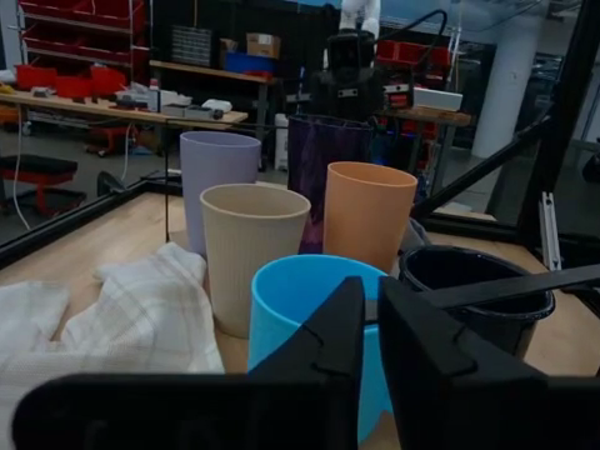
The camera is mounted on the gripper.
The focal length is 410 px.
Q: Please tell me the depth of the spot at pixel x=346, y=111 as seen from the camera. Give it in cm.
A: 54.4 centimeters.
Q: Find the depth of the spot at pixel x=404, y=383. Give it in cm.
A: 7.9 centimeters.
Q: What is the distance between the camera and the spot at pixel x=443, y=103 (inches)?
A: 96.1 inches.
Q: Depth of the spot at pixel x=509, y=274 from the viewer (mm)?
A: 288 millimeters.
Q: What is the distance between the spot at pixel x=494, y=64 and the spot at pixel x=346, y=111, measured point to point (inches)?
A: 196.3 inches.
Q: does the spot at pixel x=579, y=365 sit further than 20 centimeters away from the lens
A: Yep.
